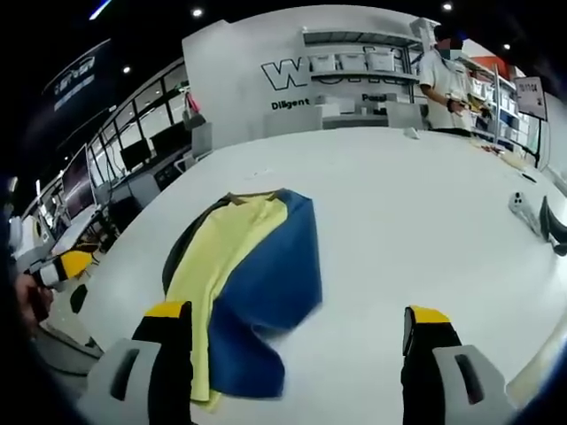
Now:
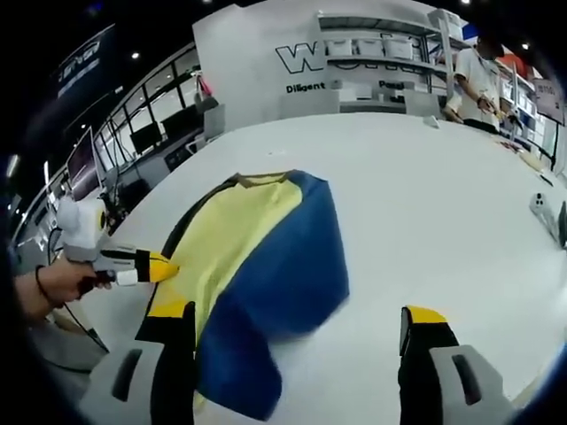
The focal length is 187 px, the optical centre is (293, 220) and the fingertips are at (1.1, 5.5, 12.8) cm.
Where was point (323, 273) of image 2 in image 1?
[303, 282]
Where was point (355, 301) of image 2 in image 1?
[334, 306]
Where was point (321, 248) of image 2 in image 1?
[301, 259]
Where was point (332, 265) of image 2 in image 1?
[311, 275]
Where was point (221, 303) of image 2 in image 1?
[217, 306]
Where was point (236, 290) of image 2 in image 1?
[228, 295]
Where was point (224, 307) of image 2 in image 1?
[219, 310]
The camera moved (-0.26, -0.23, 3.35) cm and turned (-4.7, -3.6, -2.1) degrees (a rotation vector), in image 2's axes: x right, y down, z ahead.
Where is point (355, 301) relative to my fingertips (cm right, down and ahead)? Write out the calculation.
Match in image 1: (334, 306)
Lens distortion: large, but it mostly cancels out here
Corrected for the turn = (334, 306) rotated by (4.7, 3.6, 2.1) degrees = (342, 291)
Disparity in x = 342 - 355 = -13 px
Pixels from centre = 342 - 293 = 49 px
Depth = (focal length * move right - pixels from centre * move ahead) / disparity = (187 * (-0.26) - 49 * 3.35) / (-13) = (-48.62 - 164.15) / (-13) = -212.77 / (-13) = 16.4 cm
Right of the camera ~ 6.1 cm
Down from the camera ~ 7.9 cm
Offset = (right, down, depth) - fingertips = (6.1, 7.9, 16.4) - (1.1, 5.5, 12.8) = (5.0, 2.4, 3.6) cm
Between the fingers? no
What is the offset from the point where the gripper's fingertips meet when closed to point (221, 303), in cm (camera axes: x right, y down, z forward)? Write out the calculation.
Match in image 1: (217, 306)
Lens distortion: too large to triangulate
Depth ~ 16.9 cm
Right of the camera ~ -7.4 cm
Down from the camera ~ 8.5 cm
Offset = (right, down, depth) - fingertips = (-7.4, 8.5, 16.9) - (1.1, 5.5, 12.8) = (-8.5, 3.0, 4.1) cm
Between the fingers? no
